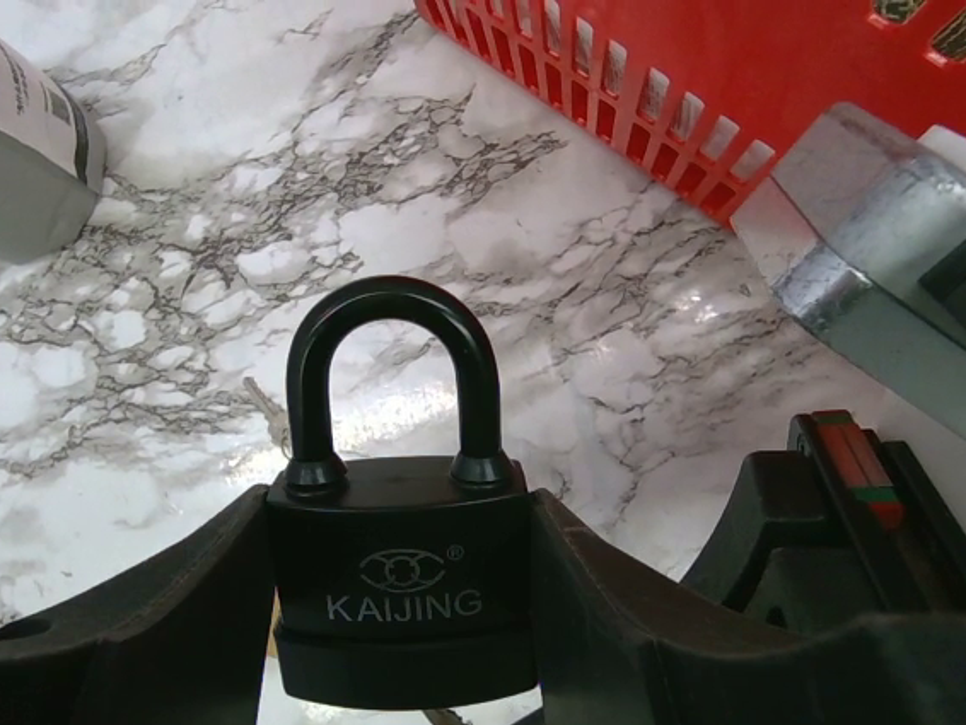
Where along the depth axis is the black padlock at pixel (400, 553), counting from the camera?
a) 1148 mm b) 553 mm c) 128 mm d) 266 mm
c)

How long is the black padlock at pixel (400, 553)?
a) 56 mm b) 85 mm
b)

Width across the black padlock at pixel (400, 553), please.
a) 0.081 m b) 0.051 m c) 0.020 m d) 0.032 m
b)

